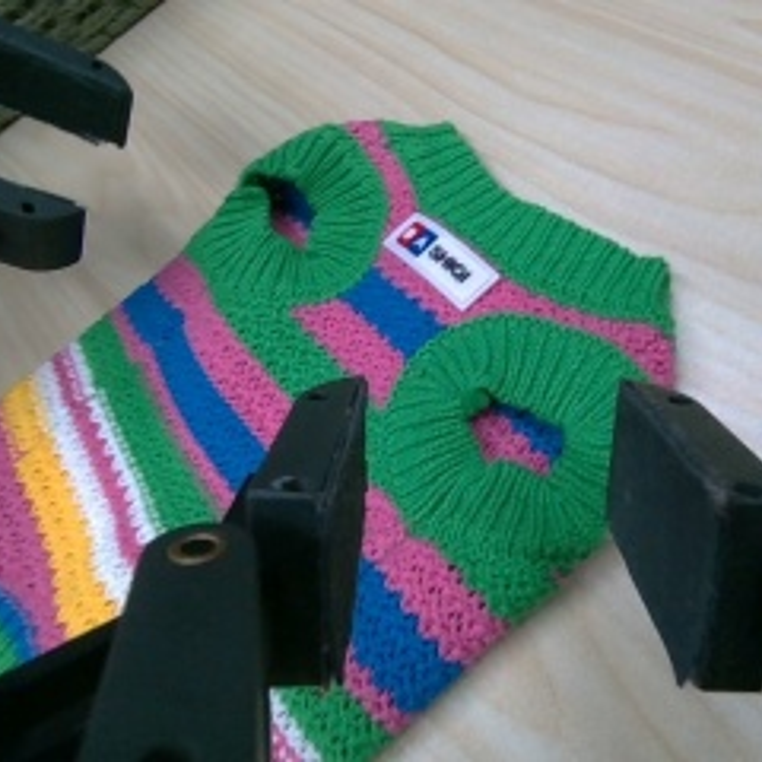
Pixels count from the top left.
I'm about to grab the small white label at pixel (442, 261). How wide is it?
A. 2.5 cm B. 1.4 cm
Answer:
B.
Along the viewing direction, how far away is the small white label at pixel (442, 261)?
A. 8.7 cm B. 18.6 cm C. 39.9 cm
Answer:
B.
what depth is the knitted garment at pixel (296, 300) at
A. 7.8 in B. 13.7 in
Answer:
A.
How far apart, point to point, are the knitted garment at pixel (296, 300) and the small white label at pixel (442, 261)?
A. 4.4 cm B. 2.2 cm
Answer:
A.
